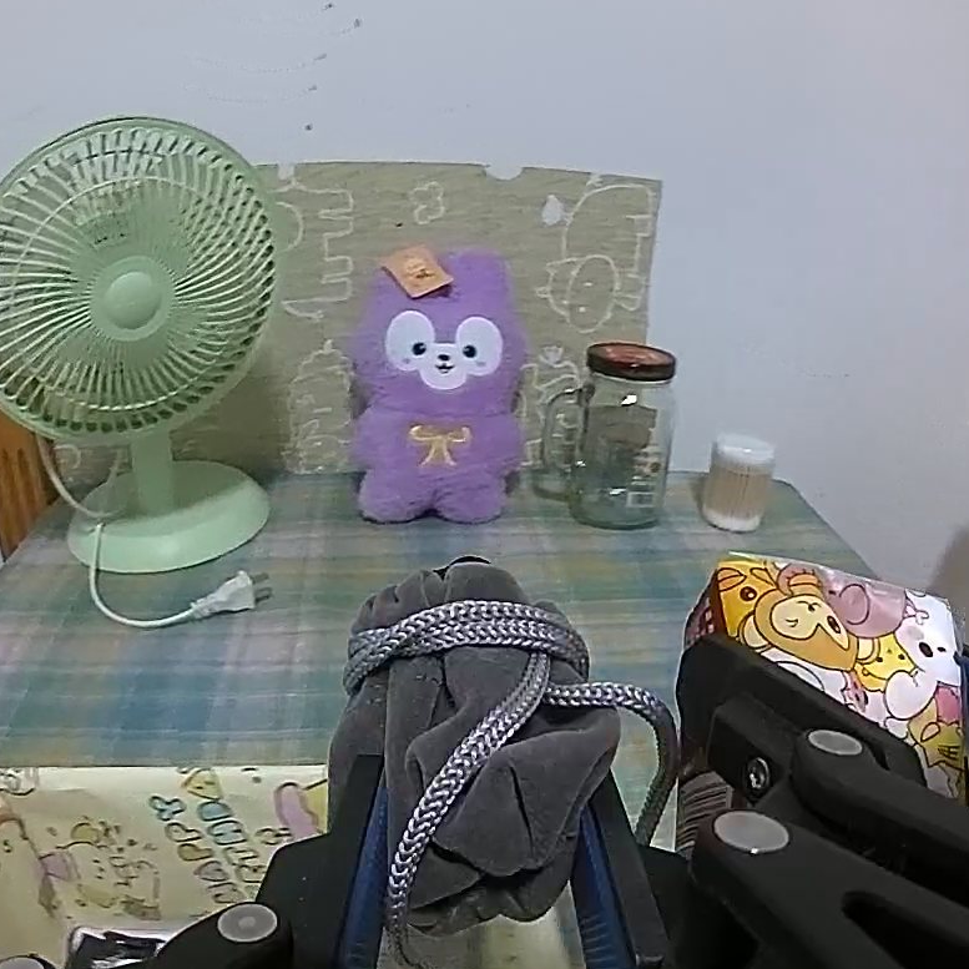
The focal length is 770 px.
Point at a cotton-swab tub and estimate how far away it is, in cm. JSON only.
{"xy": [738, 484], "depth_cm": 61.5}
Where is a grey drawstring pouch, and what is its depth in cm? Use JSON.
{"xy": [480, 746], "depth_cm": 10.3}
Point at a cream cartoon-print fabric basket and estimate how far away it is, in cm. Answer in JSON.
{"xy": [31, 871], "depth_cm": 23.8}
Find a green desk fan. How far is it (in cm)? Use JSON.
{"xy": [119, 334], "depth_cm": 41.0}
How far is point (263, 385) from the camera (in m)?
0.656
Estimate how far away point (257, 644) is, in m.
0.471
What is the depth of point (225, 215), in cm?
42.5
